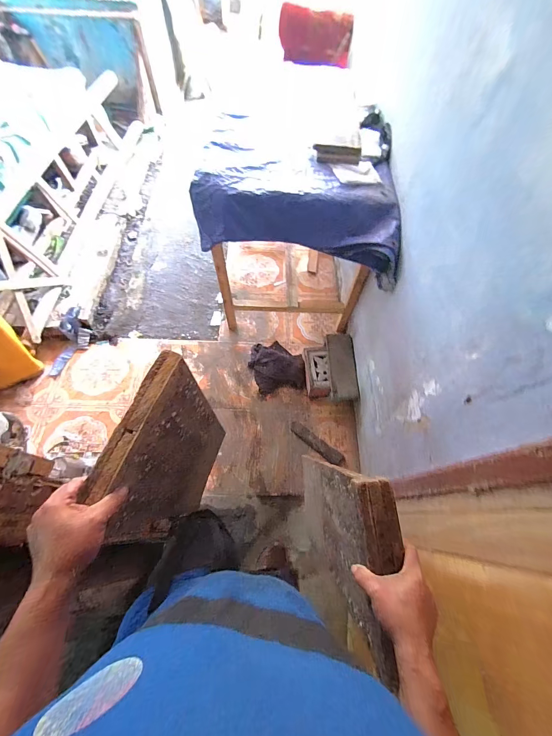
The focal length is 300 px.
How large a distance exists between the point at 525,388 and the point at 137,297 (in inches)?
76.06

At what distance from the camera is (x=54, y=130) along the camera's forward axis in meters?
1.923

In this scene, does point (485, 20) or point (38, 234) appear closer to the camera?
point (485, 20)

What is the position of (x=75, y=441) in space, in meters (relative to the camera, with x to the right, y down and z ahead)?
(-0.898, 0.327, 1.325)

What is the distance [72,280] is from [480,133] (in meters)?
1.966

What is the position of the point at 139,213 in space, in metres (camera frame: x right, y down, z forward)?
(-0.972, -1.095, 2.103)

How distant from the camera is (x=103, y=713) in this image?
0.599 feet

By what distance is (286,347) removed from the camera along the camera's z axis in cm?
170.0

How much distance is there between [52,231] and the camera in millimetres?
1828

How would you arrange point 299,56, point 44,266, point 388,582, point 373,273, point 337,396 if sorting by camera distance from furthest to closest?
point 299,56 → point 44,266 → point 337,396 → point 373,273 → point 388,582

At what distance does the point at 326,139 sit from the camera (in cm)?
111.9

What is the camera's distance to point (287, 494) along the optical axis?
1.328 meters

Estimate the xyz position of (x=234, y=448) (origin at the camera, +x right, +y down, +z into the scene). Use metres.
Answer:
(-0.201, 0.392, 1.443)

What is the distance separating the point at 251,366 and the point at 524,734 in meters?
1.424

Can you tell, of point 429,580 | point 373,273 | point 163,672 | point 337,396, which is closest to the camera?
point 163,672

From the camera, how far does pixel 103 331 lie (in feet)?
5.510

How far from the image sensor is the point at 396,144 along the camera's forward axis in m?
1.079

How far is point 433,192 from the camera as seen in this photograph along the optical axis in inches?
31.96

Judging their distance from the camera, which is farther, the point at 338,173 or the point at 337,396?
the point at 337,396

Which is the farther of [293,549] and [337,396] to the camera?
[337,396]

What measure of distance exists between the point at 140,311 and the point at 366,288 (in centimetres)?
133.2

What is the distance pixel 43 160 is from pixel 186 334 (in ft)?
4.242

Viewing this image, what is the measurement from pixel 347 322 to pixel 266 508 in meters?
1.031
